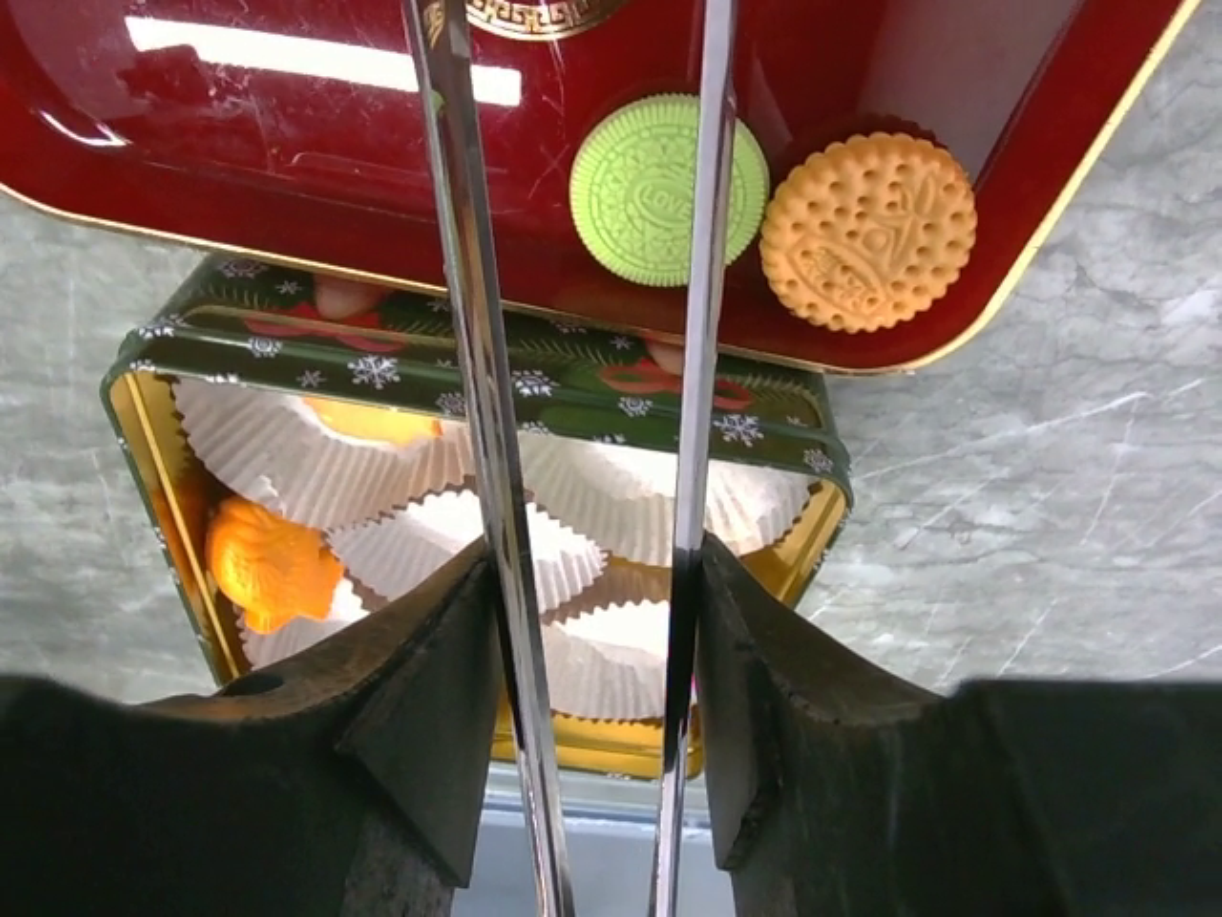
Measured horizontally, which side edge of the photo is a longer distance from the tan cookie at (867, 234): right or left?
[A] right [B] left
[B] left
If x were measured leftward from the right edge, which of the tan cookie and the image centre would have the higher x, the centre or the object?
[A] the centre [B] the object
[A] the centre
